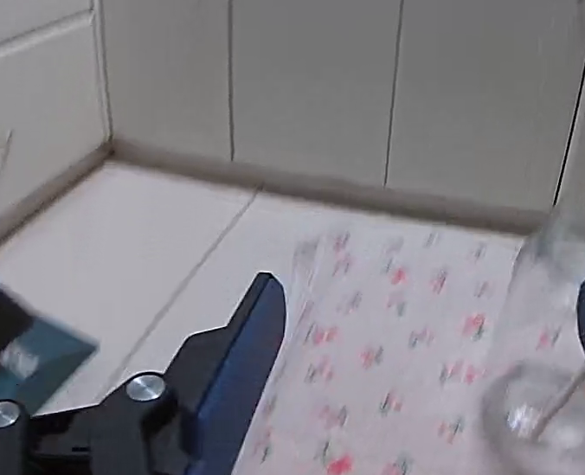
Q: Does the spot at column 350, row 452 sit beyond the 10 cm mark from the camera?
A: yes
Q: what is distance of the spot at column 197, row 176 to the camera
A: 134.6 cm
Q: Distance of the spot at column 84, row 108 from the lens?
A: 124.4 cm
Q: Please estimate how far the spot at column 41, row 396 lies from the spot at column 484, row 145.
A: 95.2 cm
